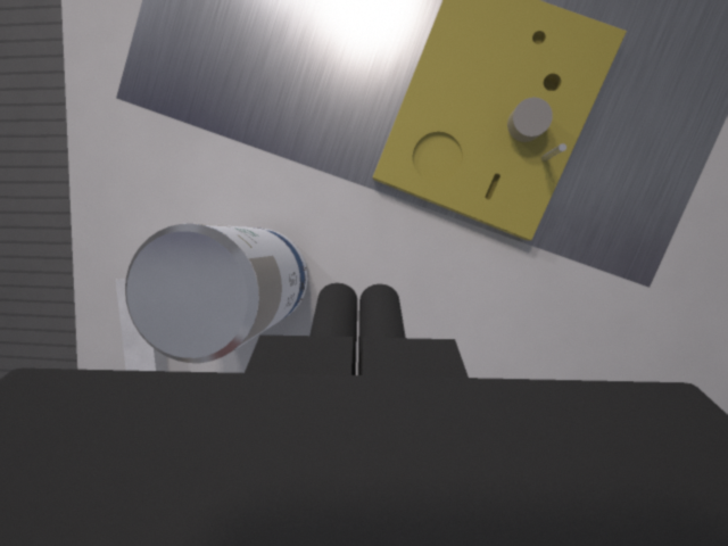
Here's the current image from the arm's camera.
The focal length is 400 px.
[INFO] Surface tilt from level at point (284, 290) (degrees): 90
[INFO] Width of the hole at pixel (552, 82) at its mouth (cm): 1.2
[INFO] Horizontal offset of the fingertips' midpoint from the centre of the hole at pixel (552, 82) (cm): 16.9
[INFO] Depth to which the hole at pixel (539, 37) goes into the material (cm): 0.6
